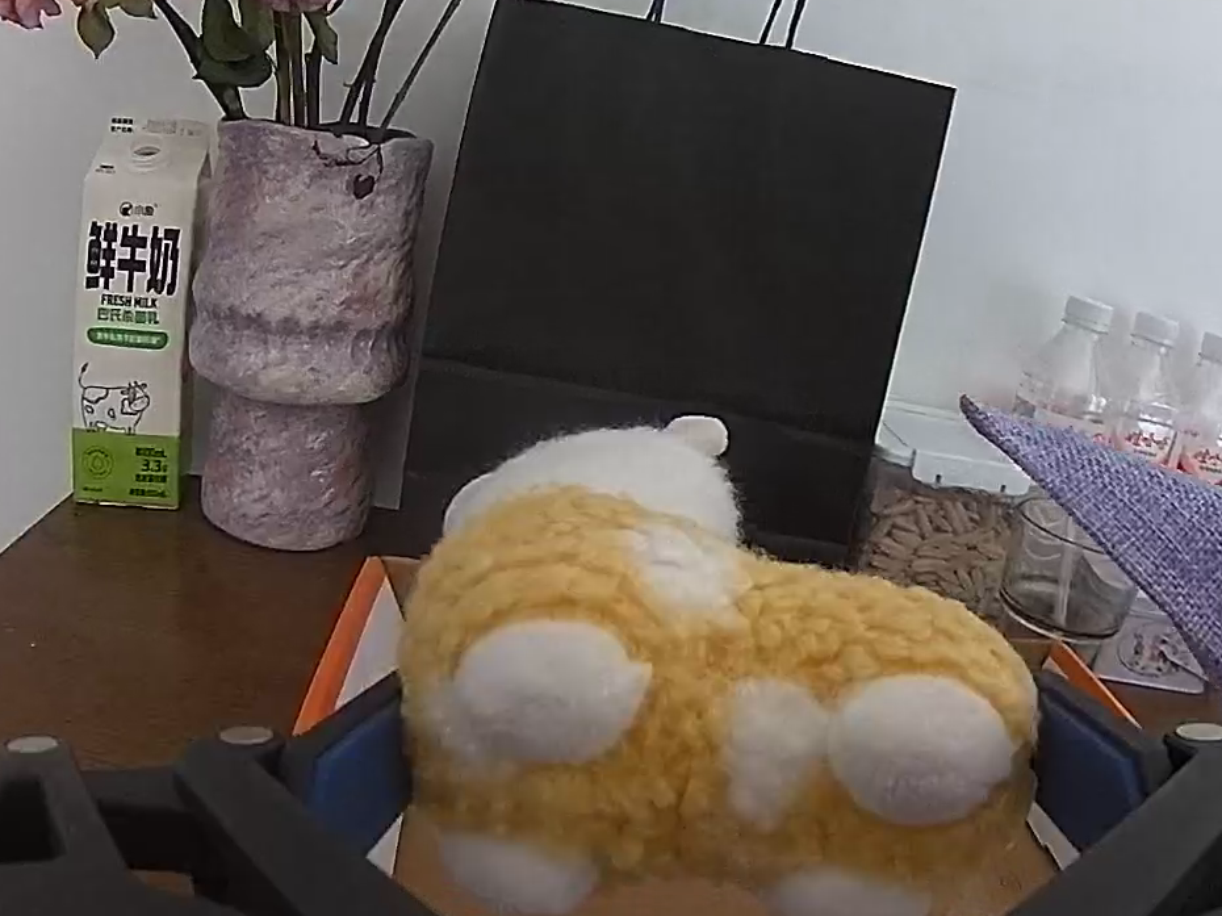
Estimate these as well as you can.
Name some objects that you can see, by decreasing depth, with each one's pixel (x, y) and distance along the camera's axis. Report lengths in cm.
1. clear plastic bottle: [1145, 426]; 64.8 cm
2. clear plastic bottle: [1061, 384]; 63.5 cm
3. glass jar: [1058, 580]; 57.0 cm
4. milk carton: [138, 230]; 48.2 cm
5. gray stone vase: [302, 287]; 47.7 cm

